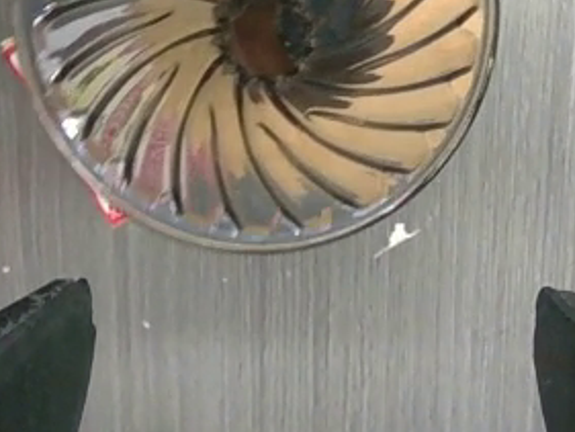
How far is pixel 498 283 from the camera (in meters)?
0.392

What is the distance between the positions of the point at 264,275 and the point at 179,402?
78 mm

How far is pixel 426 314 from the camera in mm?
401

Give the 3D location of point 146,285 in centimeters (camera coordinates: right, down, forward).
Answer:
(-6.6, 3.3, 42.2)

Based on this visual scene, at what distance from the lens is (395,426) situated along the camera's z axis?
0.416m

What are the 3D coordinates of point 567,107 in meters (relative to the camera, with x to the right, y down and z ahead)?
(0.120, -0.046, 0.371)

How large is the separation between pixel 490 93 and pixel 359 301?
0.363 feet

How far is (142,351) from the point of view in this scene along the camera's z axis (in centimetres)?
43.0

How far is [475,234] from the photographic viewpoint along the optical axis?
390mm

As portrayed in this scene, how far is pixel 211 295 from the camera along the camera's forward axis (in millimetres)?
417

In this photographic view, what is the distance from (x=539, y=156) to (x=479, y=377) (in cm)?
10.5

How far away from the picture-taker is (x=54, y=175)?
418 millimetres

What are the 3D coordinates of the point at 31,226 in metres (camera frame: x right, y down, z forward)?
(-0.121, 0.005, 0.425)

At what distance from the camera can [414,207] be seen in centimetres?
39.2

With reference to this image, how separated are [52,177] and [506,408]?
236mm

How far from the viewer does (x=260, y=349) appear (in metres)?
0.419
